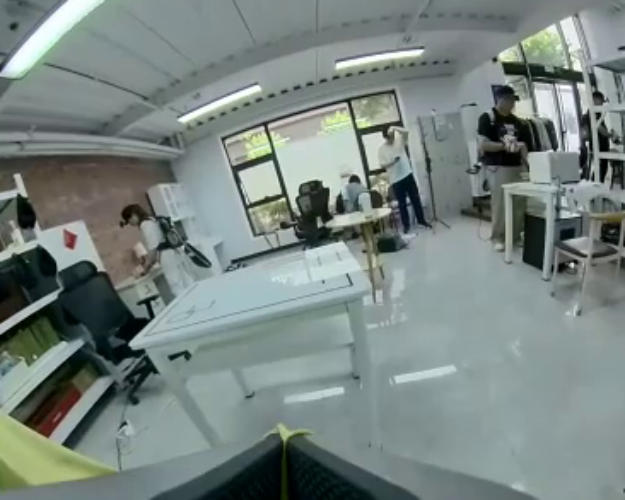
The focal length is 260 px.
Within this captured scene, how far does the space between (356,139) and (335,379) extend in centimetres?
562.2

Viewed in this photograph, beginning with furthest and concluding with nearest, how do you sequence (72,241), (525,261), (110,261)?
1. (110,261)
2. (525,261)
3. (72,241)

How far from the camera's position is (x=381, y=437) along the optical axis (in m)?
1.10

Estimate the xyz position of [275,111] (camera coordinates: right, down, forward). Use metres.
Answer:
(-0.760, -3.133, 5.733)

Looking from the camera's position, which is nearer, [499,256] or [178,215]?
[499,256]

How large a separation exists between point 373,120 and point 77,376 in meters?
6.86

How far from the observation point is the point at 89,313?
68.15 inches

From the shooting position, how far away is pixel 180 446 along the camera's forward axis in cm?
122.1

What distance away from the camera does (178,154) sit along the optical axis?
5492 mm

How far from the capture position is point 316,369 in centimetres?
170.7

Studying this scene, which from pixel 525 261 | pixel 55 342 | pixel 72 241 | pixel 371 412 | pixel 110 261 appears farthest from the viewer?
pixel 110 261

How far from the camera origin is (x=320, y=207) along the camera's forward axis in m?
4.23

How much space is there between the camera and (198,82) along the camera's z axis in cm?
329.0

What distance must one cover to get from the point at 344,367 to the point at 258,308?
3.716 ft

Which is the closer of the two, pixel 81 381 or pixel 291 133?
pixel 81 381

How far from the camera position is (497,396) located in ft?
3.77

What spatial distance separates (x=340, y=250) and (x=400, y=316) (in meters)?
1.28

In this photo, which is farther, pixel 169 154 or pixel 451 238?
pixel 169 154

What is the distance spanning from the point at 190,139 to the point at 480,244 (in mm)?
5987

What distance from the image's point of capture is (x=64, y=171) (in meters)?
2.67

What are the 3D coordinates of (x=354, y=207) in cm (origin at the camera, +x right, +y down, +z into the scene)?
(75.0, -77.3, 478.7)

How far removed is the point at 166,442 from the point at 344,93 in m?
6.69

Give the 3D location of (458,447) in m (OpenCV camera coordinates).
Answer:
(0.724, 0.883, 0.932)
